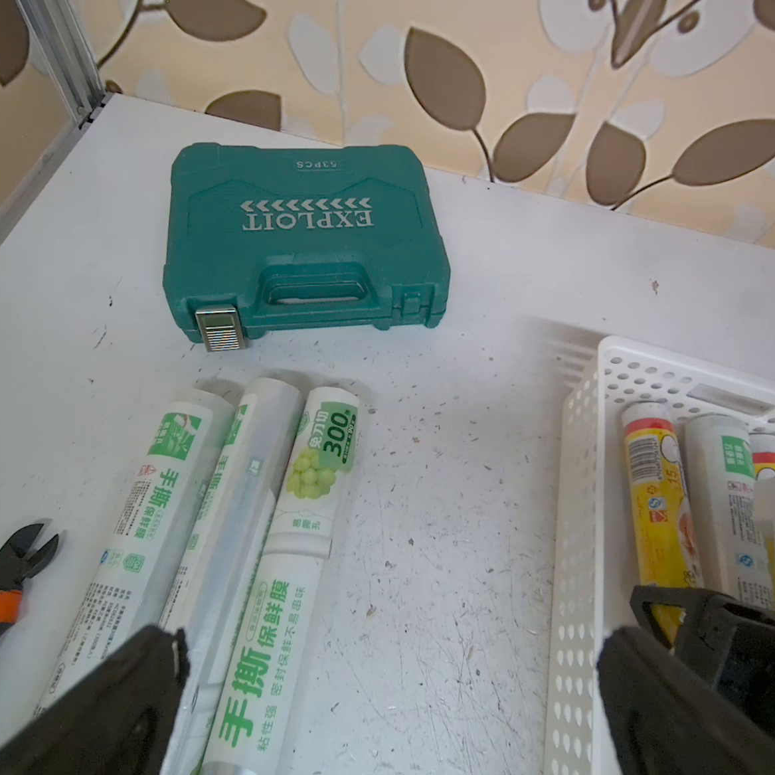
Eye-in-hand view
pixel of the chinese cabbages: Chinese cabbages not visible
